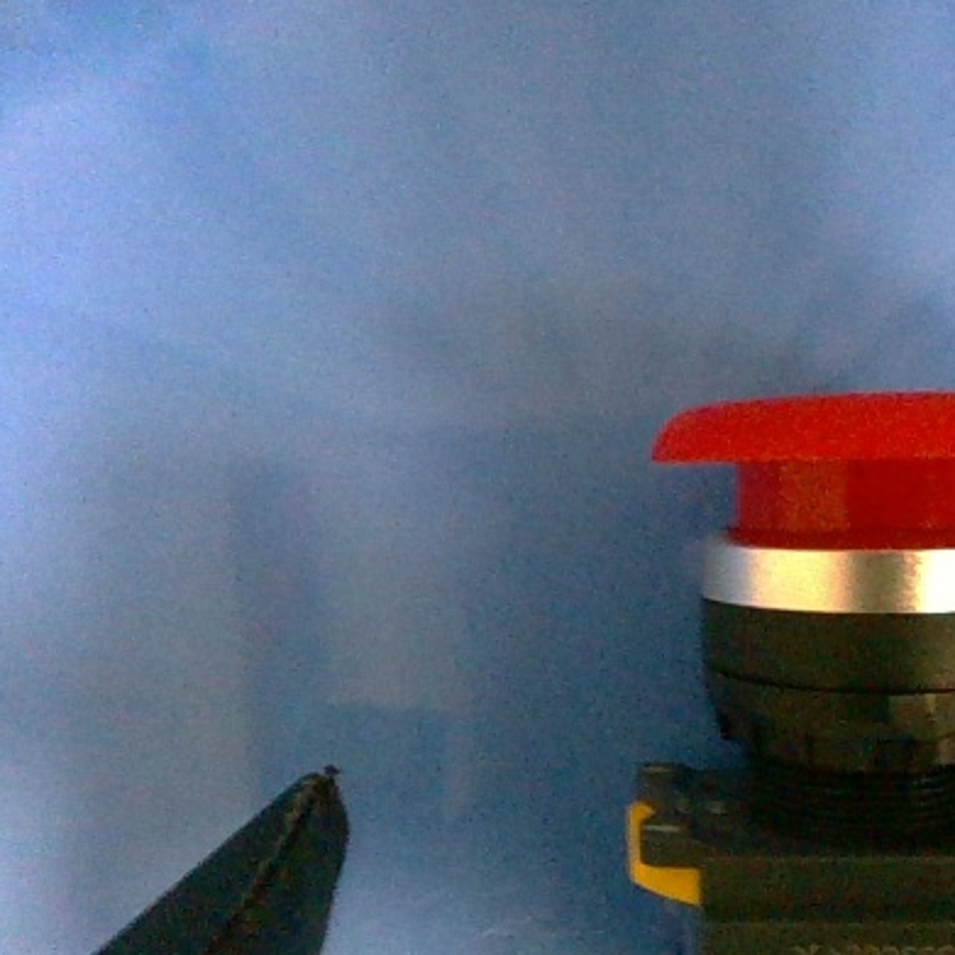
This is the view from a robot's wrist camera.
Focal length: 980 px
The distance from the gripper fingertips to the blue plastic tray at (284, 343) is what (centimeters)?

6.8 cm

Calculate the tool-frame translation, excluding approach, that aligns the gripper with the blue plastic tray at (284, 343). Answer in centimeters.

left by 4.4 cm, up by 3.5 cm

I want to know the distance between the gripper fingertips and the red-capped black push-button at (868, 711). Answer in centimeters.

2.9 cm

